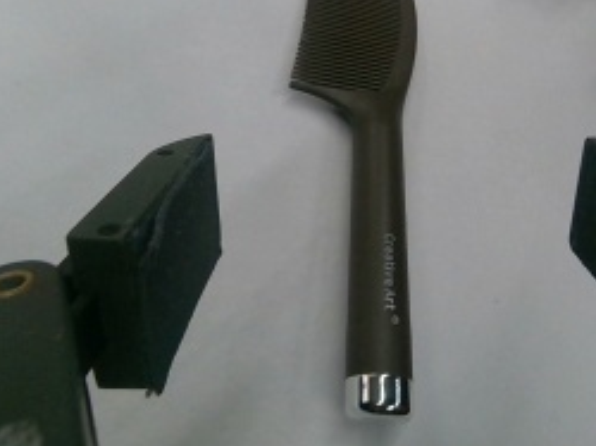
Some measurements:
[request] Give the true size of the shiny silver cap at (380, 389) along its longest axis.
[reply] 16 mm
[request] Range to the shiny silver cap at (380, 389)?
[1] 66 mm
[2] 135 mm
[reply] [2] 135 mm
